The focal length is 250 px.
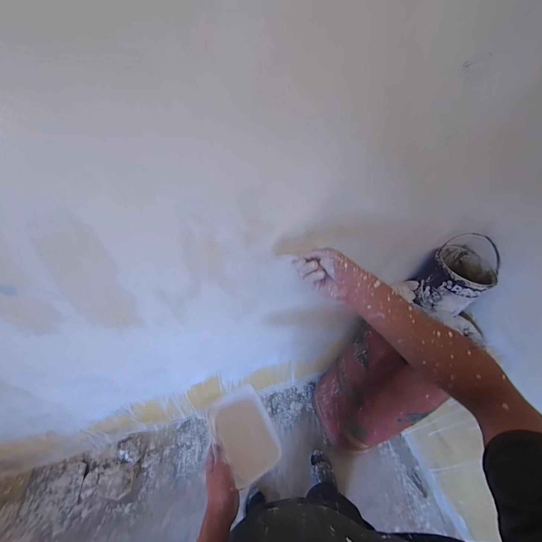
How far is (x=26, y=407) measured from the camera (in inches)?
28.70

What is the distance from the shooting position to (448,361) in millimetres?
348

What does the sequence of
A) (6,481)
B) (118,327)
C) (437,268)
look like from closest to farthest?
(118,327) < (437,268) < (6,481)

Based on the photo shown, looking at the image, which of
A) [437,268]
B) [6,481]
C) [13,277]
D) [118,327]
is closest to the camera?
[13,277]

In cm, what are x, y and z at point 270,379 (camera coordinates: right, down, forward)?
(-0.3, 55.6, 124.8)

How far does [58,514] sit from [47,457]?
0.22 m

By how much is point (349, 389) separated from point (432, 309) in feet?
1.54

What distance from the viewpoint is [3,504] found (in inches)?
38.42

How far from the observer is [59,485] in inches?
40.67

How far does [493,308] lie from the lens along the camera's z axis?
3.011ft

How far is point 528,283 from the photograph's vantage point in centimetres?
76.2

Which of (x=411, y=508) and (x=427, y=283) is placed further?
(x=411, y=508)

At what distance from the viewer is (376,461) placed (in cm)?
123.4

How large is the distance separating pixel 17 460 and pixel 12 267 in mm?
1078

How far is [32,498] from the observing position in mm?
999

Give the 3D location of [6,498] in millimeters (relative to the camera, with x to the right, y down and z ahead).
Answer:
(-1098, 947, 986)

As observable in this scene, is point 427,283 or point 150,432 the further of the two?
point 150,432

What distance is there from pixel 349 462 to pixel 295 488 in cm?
29.0

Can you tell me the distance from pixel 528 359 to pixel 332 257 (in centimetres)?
101.4

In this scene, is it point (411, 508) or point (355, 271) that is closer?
point (355, 271)

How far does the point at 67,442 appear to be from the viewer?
0.98m

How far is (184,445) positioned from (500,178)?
164.5 cm

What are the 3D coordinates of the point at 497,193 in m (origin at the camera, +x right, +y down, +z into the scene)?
(0.687, -0.233, 0.780)
